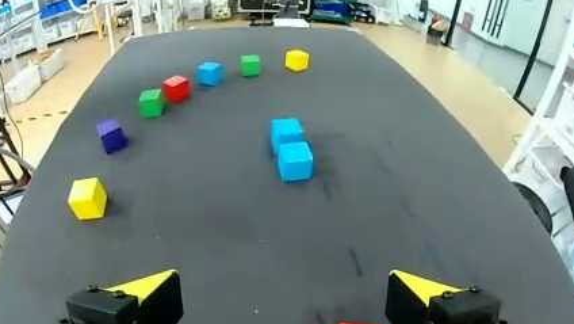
(1) From the camera's view, which side of the purple cube @ (x=113, y=136) should I push, right or left, to slide it toward the small blue cube @ (x=295, y=156)?
Solution: Left.
(2) With focus locked on the yellow cube @ (x=88, y=197), does the green cube @ (x=152, y=102) sit behind the focus or in front of the focus?
Solution: Behind the focus.
(3) Is less or more of the purple cube @ (x=113, y=136) found on the photo's right half than on its left half?
Solution: Less.
(4) By the rule that equal-sized things look smaller with distance, which of two equal-sized objects at these positions would seem largest, the green cube @ (x=152, y=102) or the yellow cube @ (x=88, y=197)?
Solution: The yellow cube.
(5) Zoomed in at the bottom of this image and scrolling up, which of the yellow cube @ (x=88, y=197) or the green cube @ (x=152, y=102) comes into view first?
Solution: The yellow cube.
(6) In an unaltered print of this photo, which half, left or right, should you tell a friend to check for the yellow cube @ (x=88, y=197)?
Solution: Left.
